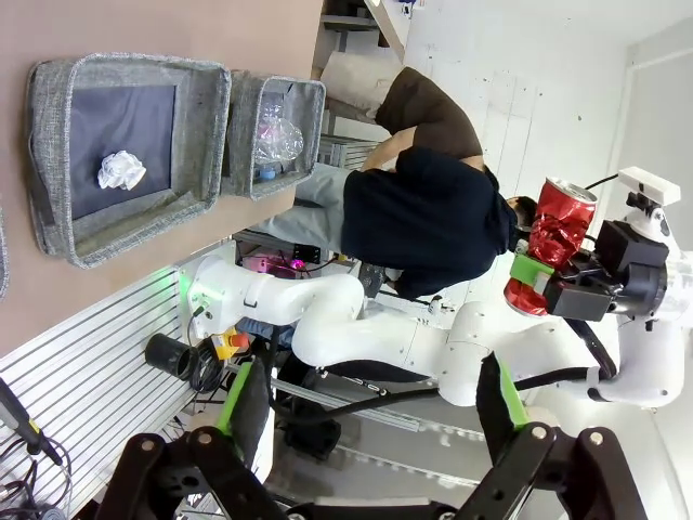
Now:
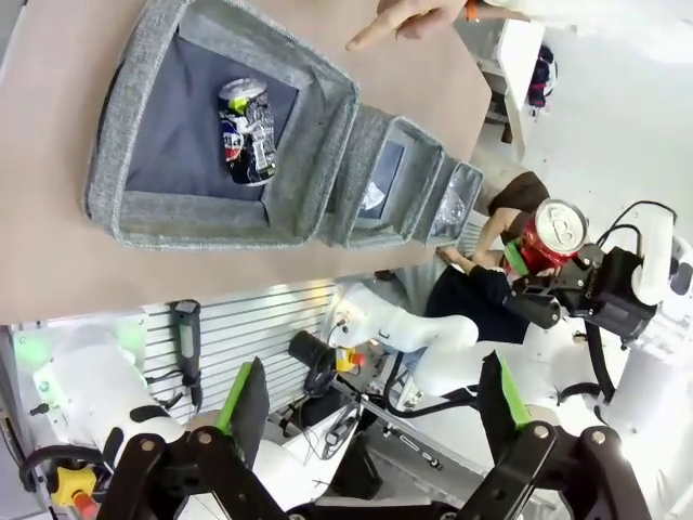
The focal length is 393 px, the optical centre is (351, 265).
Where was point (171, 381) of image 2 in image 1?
[19, 453]
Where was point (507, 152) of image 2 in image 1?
[387, 56]
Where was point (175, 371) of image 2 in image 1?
[18, 440]
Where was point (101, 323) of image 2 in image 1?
out of view
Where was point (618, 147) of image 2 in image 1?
[508, 29]
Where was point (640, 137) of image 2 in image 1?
[530, 15]
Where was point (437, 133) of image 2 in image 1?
[238, 52]
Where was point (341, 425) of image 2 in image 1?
hidden
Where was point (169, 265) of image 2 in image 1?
out of view
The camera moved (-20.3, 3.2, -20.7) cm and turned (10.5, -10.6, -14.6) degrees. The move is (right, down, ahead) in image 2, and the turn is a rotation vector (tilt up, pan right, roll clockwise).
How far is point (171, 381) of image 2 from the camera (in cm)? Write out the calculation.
In image 1: (19, 453)
Lens distortion: too large to triangulate
Depth ≈ 67.5 cm
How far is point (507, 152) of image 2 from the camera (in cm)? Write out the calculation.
In image 1: (387, 56)
Lens distortion: too large to triangulate
Depth ≈ 339.0 cm
